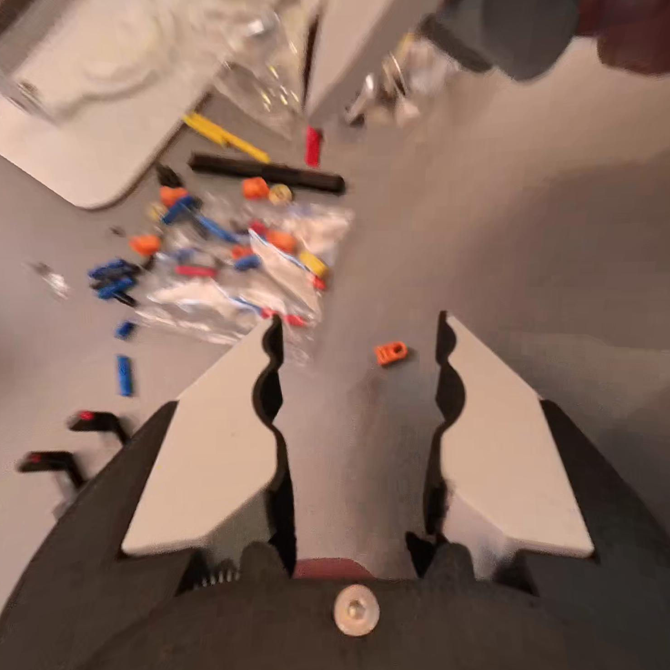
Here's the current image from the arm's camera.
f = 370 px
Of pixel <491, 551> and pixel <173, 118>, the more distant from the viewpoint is pixel <173, 118>.
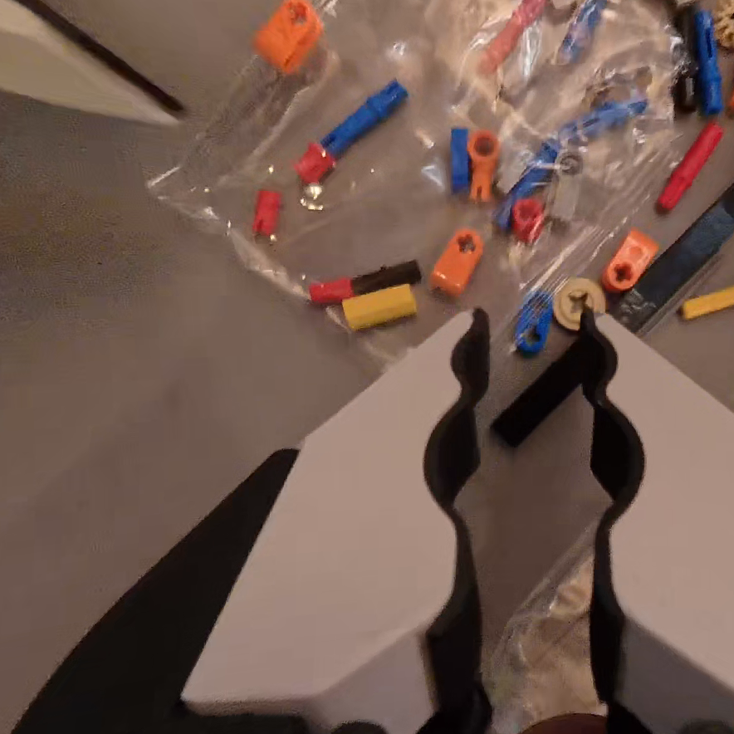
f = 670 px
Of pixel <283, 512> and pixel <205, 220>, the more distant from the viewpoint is pixel <205, 220>.
